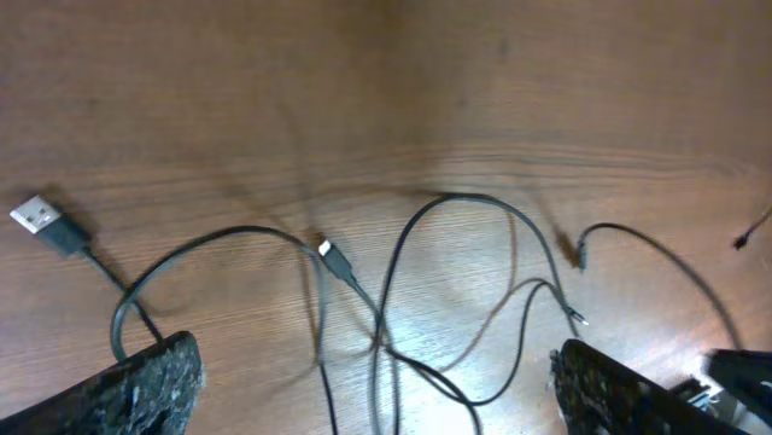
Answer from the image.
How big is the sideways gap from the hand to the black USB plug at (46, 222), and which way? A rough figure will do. 15 cm left, roughly.
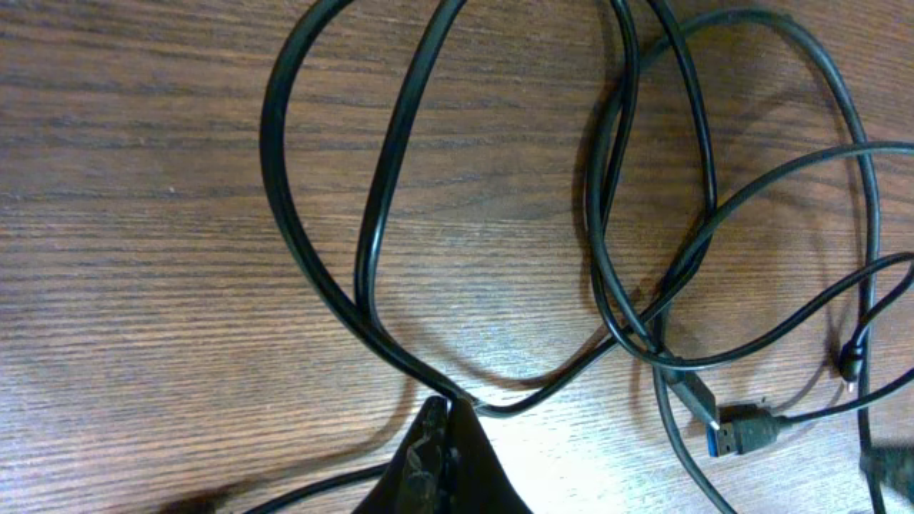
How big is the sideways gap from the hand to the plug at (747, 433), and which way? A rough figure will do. 12 cm right, roughly.
